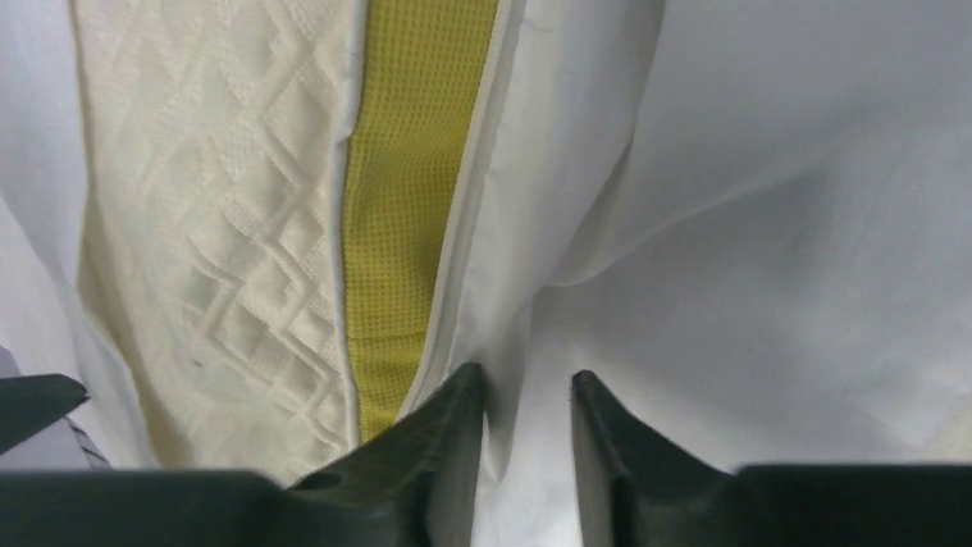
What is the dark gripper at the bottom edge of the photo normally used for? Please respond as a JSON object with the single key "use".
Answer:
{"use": "grasping and holding objects"}
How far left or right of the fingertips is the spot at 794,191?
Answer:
The sideways correction needed to align the end effector with the spot at 794,191 is 60 mm right.
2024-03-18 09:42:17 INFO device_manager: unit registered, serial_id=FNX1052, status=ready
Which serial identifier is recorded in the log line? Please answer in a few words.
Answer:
FNX1052
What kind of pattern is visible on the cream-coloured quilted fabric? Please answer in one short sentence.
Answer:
The cream-coloured fabric has a raised geometric pattern of diagonal lines.
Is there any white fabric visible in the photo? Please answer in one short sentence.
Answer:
Yes, white fabric is visible in the photo.
